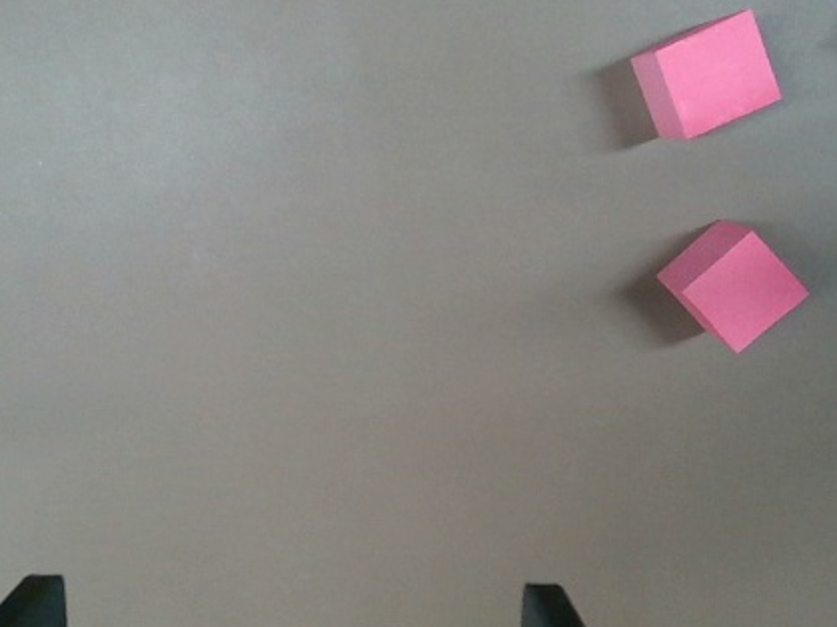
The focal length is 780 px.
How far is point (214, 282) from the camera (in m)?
0.60
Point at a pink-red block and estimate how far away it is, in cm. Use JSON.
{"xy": [708, 76], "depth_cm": 47.8}
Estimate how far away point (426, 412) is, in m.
0.61
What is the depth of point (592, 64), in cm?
53.8
